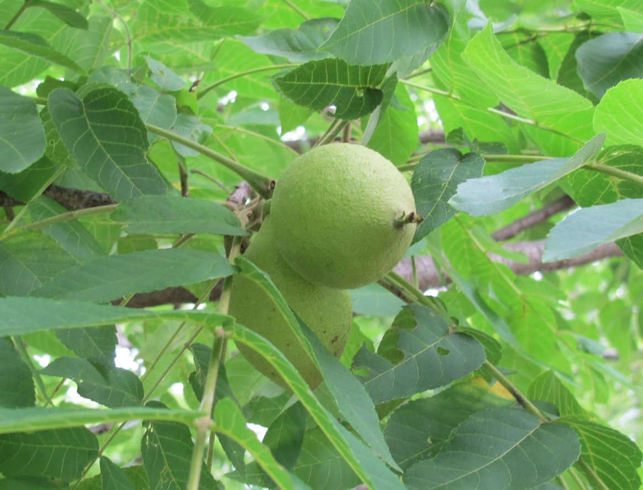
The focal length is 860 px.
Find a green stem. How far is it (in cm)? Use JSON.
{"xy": [226, 161], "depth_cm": 35.4}
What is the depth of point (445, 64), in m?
0.40
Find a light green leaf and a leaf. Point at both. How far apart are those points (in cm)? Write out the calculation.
Light green leaf: at (518, 182), depth: about 30.2 cm
Leaf: at (135, 274), depth: about 28.2 cm
Gap in the image plane: about 13.4 cm
Depth gap = 30.2 - 28.2 = 2.0 cm
Straight-line distance = sqrt(gap in the image plane^2 + depth gap^2) = sqrt(13.4^2 + 2.0^2) = 13.5 cm
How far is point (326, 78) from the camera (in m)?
0.35
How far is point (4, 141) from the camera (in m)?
0.31
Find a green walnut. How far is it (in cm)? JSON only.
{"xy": [301, 301], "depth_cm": 32.8}
